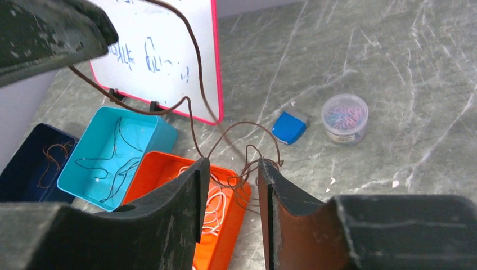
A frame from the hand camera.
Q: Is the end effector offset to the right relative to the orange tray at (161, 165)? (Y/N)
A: Y
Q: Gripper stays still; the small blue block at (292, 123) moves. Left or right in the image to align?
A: left
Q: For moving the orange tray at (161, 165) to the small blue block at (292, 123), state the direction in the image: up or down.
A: up
